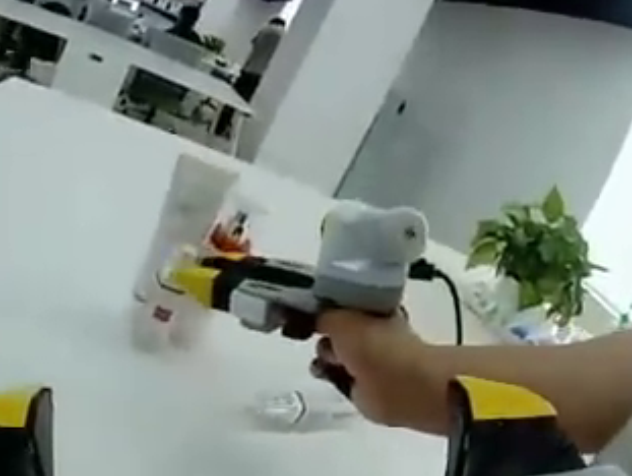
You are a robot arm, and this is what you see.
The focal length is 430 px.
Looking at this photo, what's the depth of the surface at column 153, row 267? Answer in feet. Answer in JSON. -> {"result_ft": 1.3}
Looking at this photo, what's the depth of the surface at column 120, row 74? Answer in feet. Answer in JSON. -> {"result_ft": 6.6}
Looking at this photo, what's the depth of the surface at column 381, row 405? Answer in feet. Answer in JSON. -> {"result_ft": 0.9}
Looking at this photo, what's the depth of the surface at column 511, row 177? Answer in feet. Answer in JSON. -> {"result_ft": 8.7}
